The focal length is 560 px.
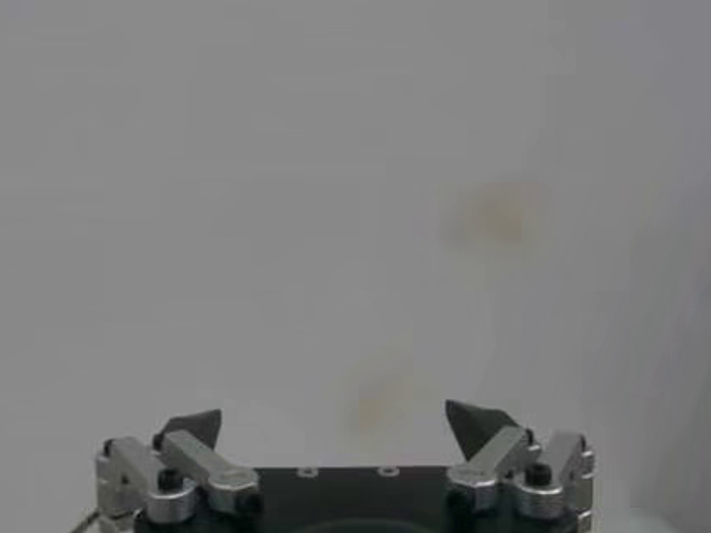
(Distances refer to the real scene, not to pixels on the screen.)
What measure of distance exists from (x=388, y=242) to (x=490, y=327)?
138mm

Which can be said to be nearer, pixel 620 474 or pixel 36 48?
pixel 36 48

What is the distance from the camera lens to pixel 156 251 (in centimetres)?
57.6

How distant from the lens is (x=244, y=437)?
0.59m

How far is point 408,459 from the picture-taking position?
23.43 inches

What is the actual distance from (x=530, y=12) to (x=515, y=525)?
552 millimetres

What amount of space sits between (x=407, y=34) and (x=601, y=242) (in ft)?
0.95

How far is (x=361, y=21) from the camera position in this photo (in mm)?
570

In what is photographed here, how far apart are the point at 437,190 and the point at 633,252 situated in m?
0.21

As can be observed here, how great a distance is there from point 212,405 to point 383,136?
0.34 metres

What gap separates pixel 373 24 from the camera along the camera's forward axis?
22.47 inches

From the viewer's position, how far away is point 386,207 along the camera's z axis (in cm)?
58.2

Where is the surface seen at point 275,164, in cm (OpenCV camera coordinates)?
(-8.4, -10.4, 57.5)

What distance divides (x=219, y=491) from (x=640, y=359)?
22.36 inches

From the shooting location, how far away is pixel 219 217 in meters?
0.58

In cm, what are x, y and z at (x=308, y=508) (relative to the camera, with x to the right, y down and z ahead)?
(-1.3, 6.4, 14.5)

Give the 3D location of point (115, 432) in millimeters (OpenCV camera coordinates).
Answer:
(-263, 182, 584)

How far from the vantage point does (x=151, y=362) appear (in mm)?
583

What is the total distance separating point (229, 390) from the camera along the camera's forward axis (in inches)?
23.06
